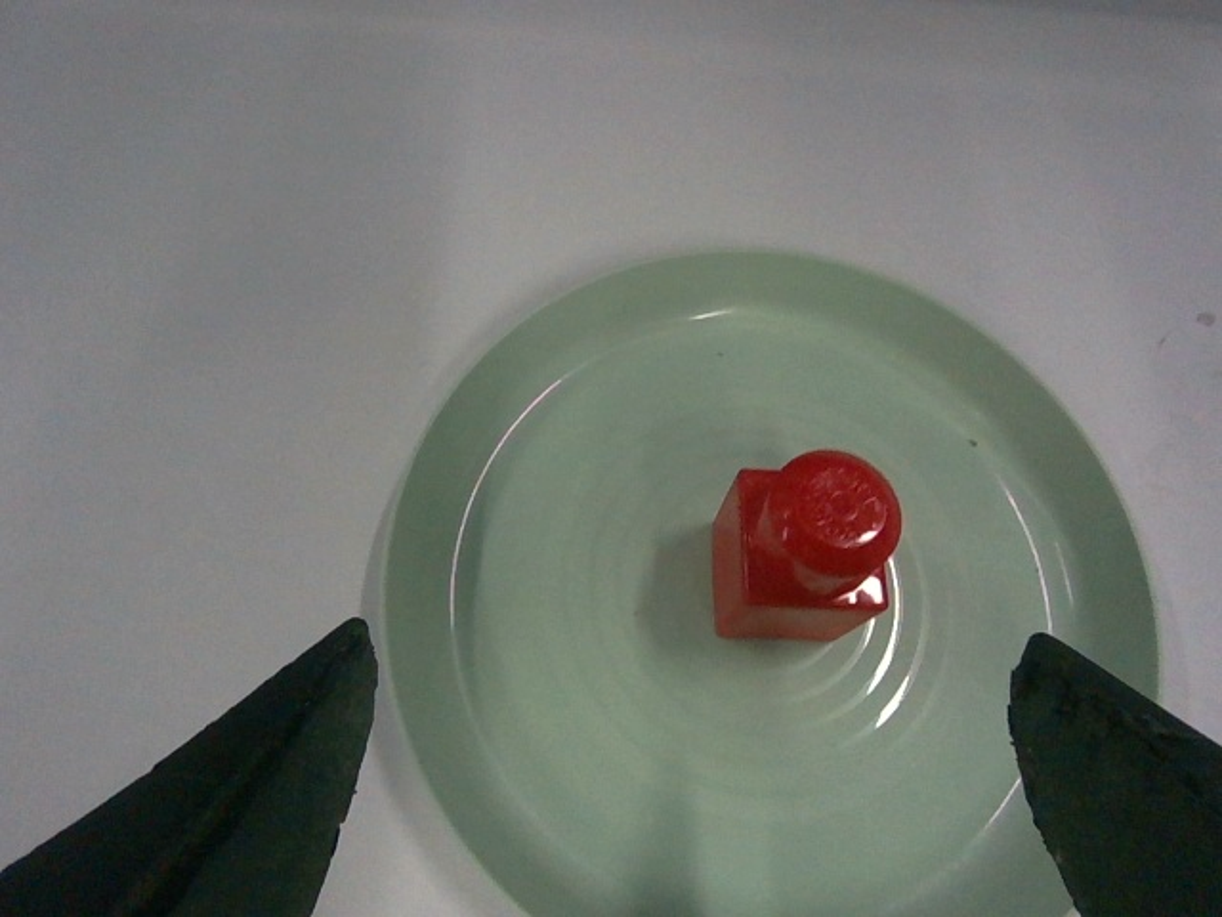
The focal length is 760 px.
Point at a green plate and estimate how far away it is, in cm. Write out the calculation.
Position in the image: (575, 763)
Opposite edges: (386, 584), (1148, 584)
Size in the image = 1148 - 386 = 762 px
Actual size: about 18.9 cm
Distance from the camera = focal length * actual size / size in the image = 760 * 18.9 / 762 = 18.9 cm
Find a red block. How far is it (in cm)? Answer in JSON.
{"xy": [802, 551], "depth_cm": 14.6}
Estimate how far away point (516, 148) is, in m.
0.26
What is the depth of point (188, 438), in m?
0.21
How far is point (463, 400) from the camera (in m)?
0.20
